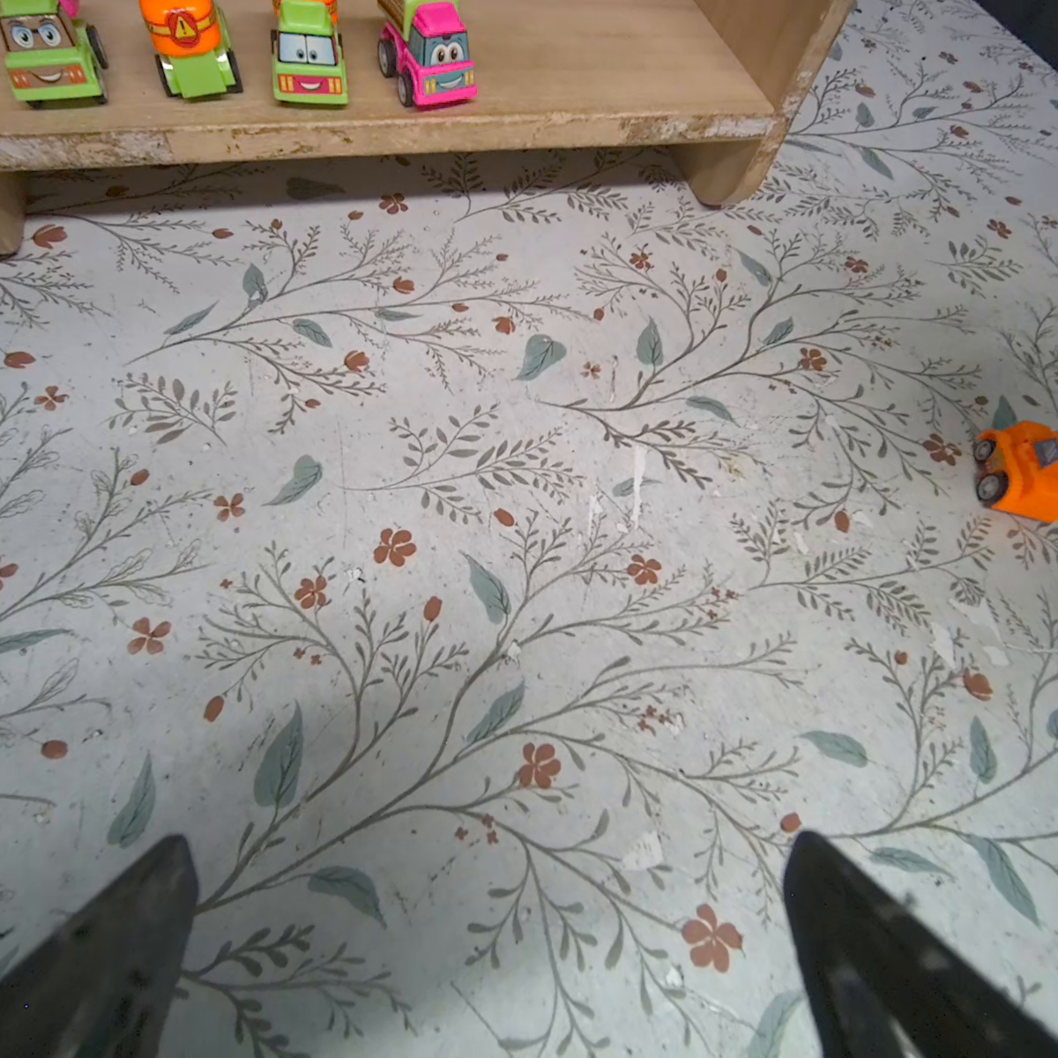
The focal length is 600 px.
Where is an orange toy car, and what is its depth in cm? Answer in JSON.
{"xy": [1026, 457], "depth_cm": 27.9}
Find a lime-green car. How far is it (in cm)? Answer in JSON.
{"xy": [309, 63], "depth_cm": 23.8}
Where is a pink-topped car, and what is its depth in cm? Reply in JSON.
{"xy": [420, 49], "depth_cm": 24.4}
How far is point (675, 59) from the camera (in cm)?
31.0
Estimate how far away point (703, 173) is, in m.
0.359
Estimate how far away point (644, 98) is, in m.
0.289
